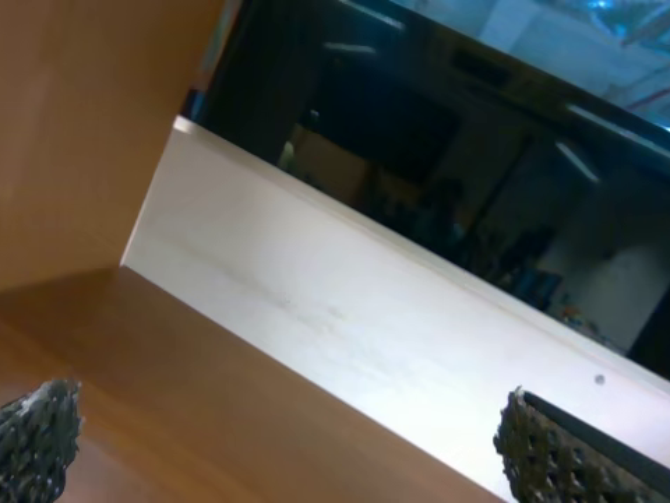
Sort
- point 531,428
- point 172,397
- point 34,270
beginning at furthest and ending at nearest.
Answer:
point 34,270 > point 172,397 > point 531,428

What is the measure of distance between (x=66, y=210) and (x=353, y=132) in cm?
61.2

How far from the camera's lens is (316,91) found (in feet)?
3.36

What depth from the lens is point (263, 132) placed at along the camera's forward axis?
104.5 cm

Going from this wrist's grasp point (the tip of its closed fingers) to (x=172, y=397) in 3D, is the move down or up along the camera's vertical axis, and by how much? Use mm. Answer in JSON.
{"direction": "down", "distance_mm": 205}

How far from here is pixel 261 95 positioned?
104.0cm

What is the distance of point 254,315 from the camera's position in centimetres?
104.1

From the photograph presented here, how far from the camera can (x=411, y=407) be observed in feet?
3.32

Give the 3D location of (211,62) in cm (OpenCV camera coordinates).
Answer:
(-28.8, -43.9, 103.0)

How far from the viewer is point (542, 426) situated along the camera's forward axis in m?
0.09

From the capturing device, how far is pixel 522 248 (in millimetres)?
987

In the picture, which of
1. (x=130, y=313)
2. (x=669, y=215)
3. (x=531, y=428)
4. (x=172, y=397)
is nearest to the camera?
(x=531, y=428)

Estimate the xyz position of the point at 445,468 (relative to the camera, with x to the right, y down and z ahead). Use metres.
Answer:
(0.237, 0.467, 0.991)

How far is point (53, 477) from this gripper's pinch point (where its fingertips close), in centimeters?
5.1

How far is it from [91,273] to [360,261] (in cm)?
58.8

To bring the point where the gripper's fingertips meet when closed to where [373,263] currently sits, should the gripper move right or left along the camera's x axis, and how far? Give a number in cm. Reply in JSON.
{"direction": "right", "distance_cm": 8.9}

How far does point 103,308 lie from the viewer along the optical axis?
0.85m

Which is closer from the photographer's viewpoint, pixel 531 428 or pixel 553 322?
pixel 531 428

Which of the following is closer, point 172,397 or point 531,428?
point 531,428

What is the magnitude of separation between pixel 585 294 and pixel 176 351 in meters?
0.83

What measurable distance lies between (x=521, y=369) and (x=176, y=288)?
0.79m

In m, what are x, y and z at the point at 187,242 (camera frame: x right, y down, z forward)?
(-0.348, -0.021, 1.046)

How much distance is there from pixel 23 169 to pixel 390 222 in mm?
704

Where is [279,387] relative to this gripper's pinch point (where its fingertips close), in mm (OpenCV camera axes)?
(-107, 248, 838)

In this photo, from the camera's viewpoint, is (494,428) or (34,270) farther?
(494,428)

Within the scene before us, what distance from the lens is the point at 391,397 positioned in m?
1.02

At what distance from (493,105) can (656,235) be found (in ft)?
1.36
